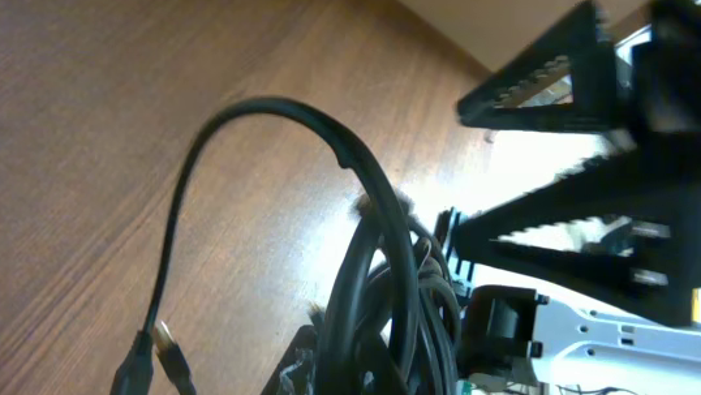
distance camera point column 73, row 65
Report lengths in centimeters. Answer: From the viewpoint of this photo, point column 73, row 65 is 44.8 cm away.
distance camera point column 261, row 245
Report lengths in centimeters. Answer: From the viewpoint of this photo, point column 261, row 245 is 46.7 cm away.
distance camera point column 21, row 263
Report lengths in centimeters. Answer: From the viewpoint of this photo, point column 21, row 263 is 35.9 cm away.
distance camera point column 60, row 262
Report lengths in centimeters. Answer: From the viewpoint of this photo, point column 60, row 262 is 37.3 cm away.
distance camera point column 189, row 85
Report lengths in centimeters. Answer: From the viewpoint of this photo, point column 189, row 85 is 50.5 cm away.
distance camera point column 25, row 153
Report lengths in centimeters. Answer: From the viewpoint of this photo, point column 25, row 153 is 39.4 cm away.
